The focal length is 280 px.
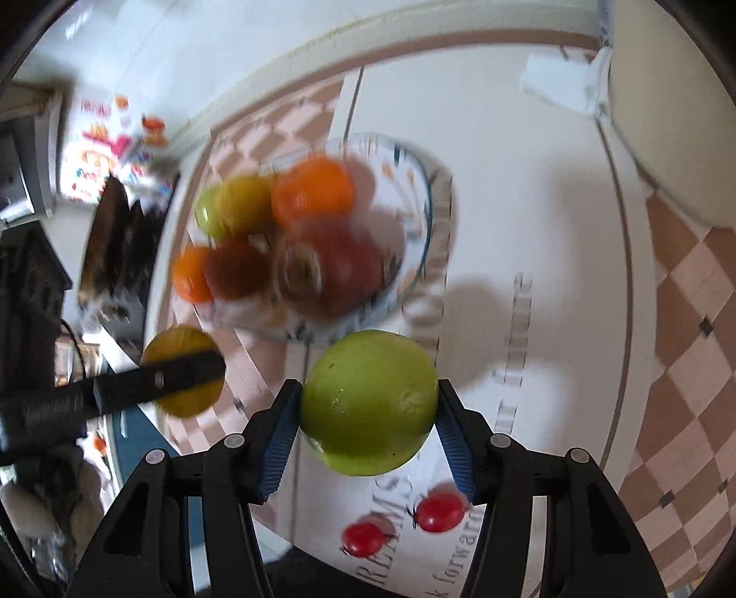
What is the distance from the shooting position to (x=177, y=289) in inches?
9.70

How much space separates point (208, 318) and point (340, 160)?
198mm

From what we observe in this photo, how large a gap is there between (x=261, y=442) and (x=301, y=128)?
320mm

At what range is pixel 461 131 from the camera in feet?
0.602

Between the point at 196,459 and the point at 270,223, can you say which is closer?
the point at 196,459

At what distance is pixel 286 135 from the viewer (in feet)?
0.928

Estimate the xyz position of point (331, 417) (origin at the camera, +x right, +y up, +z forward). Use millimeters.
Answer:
(-12, -38, 97)

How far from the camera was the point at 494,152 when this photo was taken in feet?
0.558

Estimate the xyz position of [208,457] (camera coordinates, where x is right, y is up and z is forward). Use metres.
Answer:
(-0.046, -0.042, 0.066)

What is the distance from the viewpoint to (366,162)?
7.90 inches

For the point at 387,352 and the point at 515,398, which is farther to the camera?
the point at 515,398

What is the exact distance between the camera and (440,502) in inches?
5.56

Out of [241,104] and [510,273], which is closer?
[510,273]

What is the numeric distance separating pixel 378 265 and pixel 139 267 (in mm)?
565

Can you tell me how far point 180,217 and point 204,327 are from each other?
233mm

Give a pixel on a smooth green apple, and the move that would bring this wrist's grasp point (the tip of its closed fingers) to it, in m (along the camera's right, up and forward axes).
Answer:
(368,407), offset (0.000, 0.003, -0.034)

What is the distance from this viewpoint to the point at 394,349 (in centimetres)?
11.0

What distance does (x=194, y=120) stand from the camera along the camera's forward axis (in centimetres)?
37.1
